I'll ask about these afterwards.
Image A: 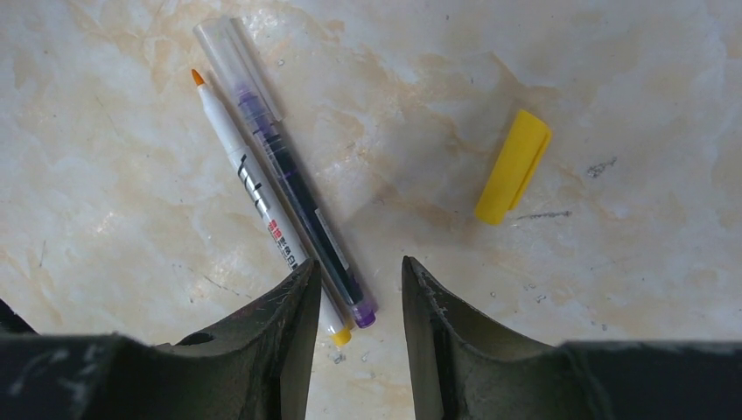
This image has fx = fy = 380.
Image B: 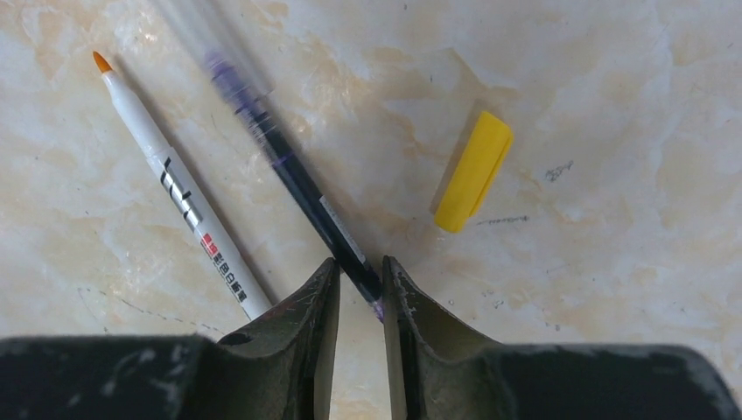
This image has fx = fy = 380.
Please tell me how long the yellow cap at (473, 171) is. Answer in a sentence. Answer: Lengthwise, the yellow cap at (473, 171) comes in at around 0.041 metres.
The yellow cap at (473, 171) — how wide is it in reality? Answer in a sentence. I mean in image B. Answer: To fit around the yellow cap at (473, 171), the fingers should spread 0.014 metres.
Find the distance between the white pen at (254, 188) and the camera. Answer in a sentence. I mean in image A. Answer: By my estimate, the white pen at (254, 188) is 0.160 metres from the camera.
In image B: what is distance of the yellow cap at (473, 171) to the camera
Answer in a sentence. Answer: The yellow cap at (473, 171) is at a depth of 0.127 metres.
